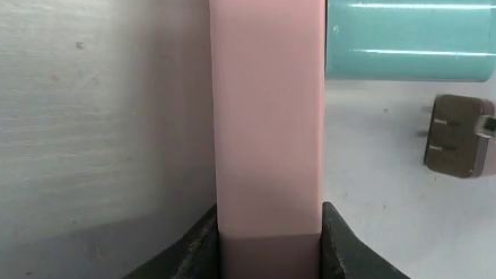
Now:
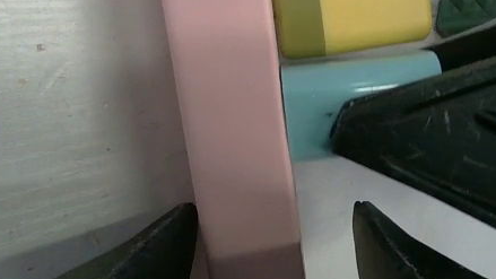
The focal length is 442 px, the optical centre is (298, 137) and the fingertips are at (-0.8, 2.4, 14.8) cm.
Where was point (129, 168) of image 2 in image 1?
[144, 177]
